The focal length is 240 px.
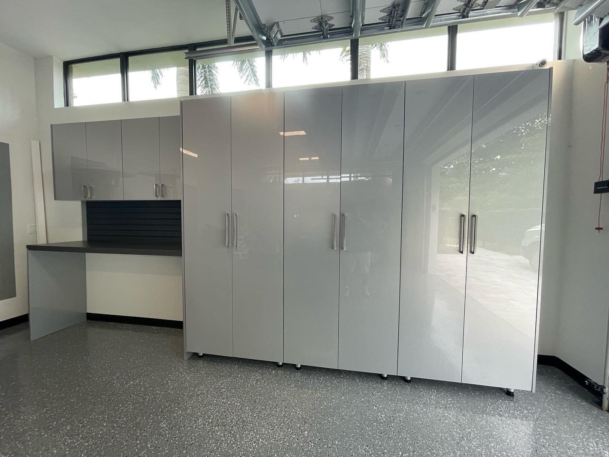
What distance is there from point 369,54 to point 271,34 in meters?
1.07

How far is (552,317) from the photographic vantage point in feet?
7.55

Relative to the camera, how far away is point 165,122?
8.59 ft

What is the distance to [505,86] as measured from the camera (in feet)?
5.89

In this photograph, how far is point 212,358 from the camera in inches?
97.3

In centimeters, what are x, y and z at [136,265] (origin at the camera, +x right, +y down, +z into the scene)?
(-223, 49, 320)

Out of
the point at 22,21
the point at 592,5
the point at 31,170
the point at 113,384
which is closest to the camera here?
the point at 592,5

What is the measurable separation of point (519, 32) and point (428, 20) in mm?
1200

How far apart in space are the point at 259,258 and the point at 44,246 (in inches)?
101

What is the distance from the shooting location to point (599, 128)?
1964 mm

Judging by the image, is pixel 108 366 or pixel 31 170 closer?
pixel 108 366

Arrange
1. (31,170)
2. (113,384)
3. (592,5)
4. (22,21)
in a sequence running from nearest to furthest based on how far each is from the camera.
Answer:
(592,5) → (113,384) → (22,21) → (31,170)

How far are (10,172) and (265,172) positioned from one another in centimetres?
348

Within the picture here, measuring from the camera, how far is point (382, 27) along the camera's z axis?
80.0 inches

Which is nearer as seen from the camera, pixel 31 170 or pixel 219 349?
pixel 219 349

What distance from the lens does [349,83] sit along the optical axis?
8.45 feet

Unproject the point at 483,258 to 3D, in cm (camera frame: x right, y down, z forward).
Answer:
(139, 23, 187)

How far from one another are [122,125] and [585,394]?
5.08 meters

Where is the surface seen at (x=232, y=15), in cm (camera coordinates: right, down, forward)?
(-71, -210, 237)

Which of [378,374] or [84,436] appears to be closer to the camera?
[84,436]

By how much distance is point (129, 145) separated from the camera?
2.72 m

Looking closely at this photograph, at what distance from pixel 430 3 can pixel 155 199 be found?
9.97 feet

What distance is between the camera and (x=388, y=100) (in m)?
1.95
